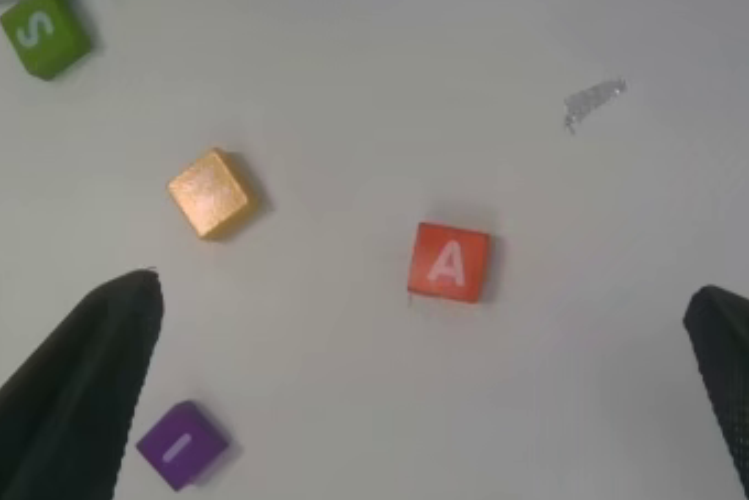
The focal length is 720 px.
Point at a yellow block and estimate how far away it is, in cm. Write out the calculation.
Position in the image: (212, 197)
Opposite edges: (192, 165), (232, 226)
Span in pixels = √((232 - 192)² + (226 - 165)²) = 73 px
Real span ≈ 3.2 cm
Depth = focal length · real span / span in pixels = 720 · 3.2 / 73 = 31.6 cm
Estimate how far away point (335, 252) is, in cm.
32.4
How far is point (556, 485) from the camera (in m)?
0.314
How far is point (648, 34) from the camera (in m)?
0.296
